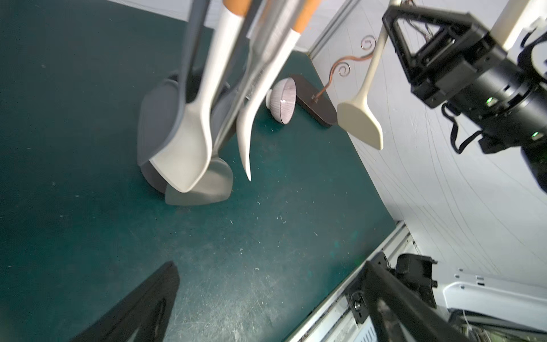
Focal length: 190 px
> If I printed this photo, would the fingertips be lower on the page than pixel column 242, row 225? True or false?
true
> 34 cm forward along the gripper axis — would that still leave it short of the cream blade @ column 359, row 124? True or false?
false
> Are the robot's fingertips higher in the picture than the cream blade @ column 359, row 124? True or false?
false
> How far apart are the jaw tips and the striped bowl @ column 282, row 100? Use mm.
439 mm
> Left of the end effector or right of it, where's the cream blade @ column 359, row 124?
right
